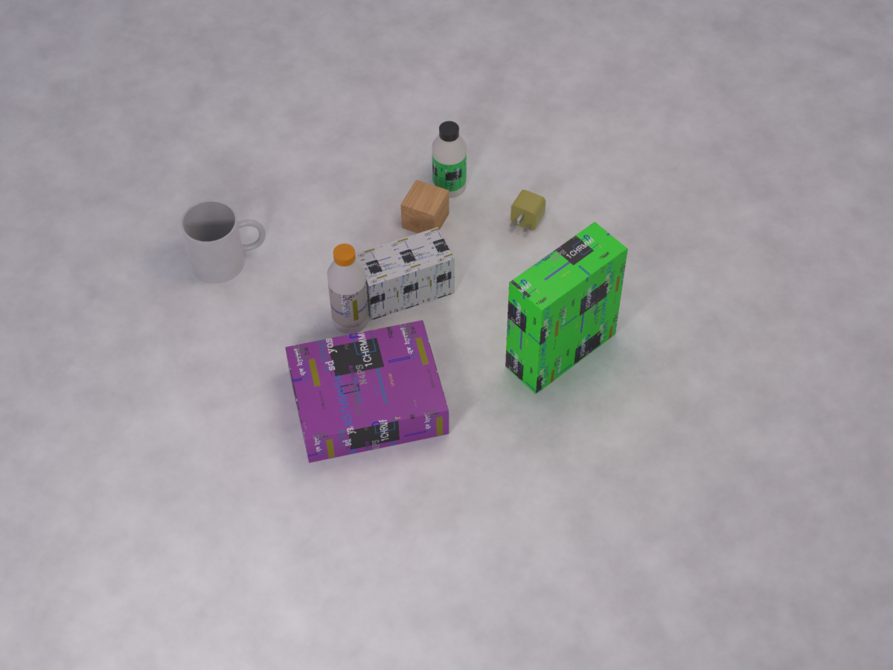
1. Please estimate how far the box near (367,391) lies from point (443,423).
0.11 m.
2. the depth at the bottle near (347,291)?
2.05 m.
3. Estimate depth: the block near (424,208).
2.20 m.
4. So is point (630,431) further from the camera than 0.8 m, would you say? Write 1 for yes and 0 for no.
1
5. point (669,13) or point (443,423) nearer to camera
Point (443,423).
6. How far does the box near (367,391) lie from the point of view of this shot?
2.00 m.
